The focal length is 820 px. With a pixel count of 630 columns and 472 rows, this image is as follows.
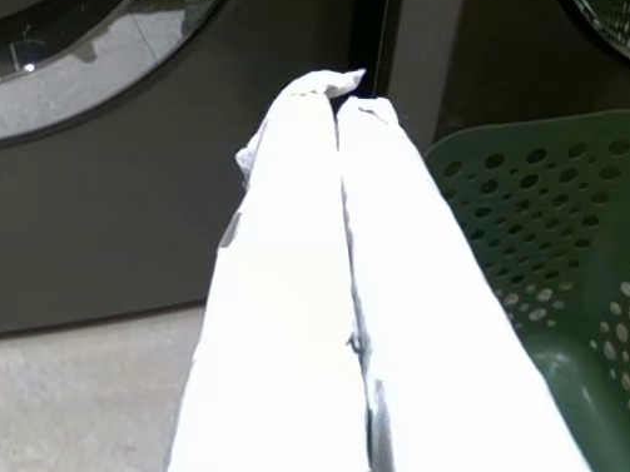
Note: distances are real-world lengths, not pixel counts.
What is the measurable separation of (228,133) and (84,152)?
12.8cm

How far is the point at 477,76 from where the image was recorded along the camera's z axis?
2.393ft

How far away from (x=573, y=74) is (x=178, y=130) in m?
0.356

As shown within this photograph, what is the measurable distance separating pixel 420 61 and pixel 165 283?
14.02 inches

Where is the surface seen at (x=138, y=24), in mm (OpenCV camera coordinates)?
(-139, -165, 619)

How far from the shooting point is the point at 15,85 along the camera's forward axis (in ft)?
2.104

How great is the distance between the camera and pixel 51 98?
652mm

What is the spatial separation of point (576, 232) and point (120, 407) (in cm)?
49.5

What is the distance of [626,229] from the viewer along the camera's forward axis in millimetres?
819

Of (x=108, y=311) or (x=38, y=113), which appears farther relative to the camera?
(x=108, y=311)

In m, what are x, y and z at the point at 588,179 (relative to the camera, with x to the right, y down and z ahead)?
(0.257, -0.055, 0.794)

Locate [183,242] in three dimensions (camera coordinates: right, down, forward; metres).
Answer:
(-0.135, 0.006, 0.827)

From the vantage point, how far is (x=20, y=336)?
881 mm

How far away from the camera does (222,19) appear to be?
0.636m

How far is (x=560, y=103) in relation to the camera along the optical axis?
30.13 inches

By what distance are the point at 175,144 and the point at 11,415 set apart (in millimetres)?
337

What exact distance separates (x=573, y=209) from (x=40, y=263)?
52.5 centimetres

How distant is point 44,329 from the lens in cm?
88.8

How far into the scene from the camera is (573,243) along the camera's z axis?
2.806 feet
